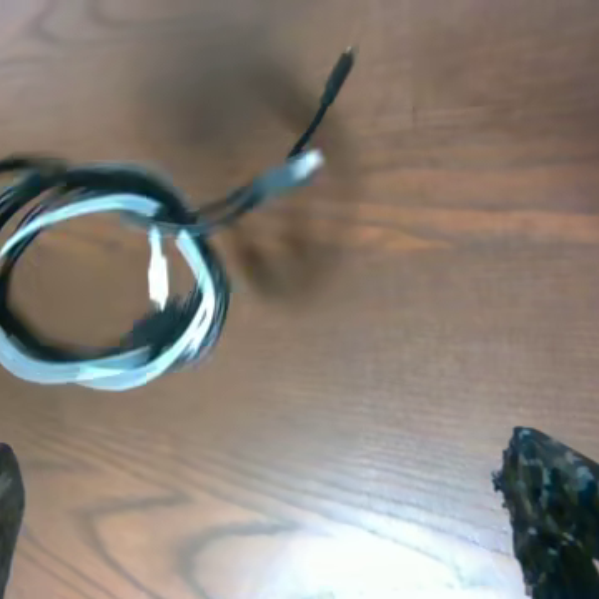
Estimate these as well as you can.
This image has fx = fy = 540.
Input: How much farther forward along the gripper's axis is the coil located at [100, 275] than the fingertips?
Output: 35.4 centimetres
Input: In this wrist-cam shot, is the coil located at [100, 275] on the left or the right side of the fingers?
Output: left
